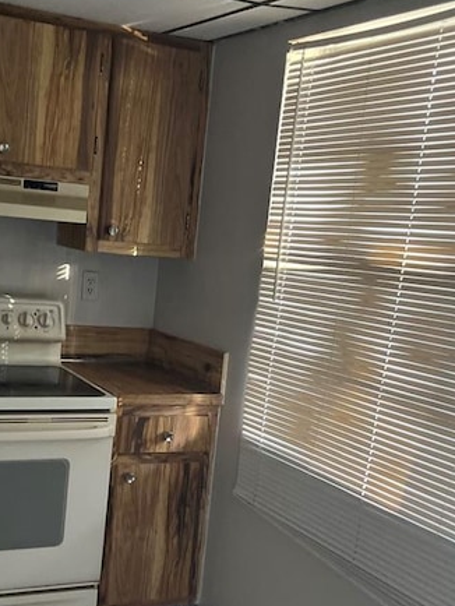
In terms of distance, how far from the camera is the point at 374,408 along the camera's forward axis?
7.93ft

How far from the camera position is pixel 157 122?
3238mm

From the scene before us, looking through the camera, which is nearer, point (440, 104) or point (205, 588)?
point (440, 104)

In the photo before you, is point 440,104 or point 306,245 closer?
point 440,104

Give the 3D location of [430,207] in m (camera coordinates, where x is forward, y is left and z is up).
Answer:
(2.29, -0.51, 0.24)

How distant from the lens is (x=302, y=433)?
2.71m

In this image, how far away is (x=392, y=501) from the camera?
7.65ft

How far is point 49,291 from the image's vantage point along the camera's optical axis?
339 centimetres

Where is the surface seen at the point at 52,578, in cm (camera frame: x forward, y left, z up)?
(284, 59, -93)

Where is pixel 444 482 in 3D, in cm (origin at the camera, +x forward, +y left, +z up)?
(218, -53, -45)

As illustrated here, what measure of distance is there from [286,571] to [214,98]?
1732mm

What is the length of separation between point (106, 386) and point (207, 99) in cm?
115

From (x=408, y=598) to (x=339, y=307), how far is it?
833 mm

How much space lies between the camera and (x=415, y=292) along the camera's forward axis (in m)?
2.31

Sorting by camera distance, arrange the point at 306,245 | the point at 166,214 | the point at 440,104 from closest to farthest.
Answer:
the point at 440,104 → the point at 306,245 → the point at 166,214

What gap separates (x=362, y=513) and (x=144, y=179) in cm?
148

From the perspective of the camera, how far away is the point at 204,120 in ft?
11.0

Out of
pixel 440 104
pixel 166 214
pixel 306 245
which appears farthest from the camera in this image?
pixel 166 214

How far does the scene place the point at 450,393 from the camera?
218cm

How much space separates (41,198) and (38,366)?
64 centimetres

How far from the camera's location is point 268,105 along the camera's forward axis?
119 inches

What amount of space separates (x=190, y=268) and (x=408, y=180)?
48.7 inches
